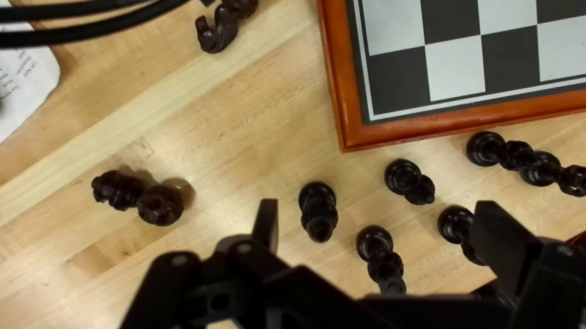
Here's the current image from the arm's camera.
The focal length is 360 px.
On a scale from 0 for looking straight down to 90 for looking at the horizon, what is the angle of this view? 11°
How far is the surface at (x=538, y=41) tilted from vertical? 89°
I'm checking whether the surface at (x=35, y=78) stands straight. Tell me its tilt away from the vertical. 84°
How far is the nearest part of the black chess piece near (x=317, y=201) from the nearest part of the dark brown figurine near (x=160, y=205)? 90 mm
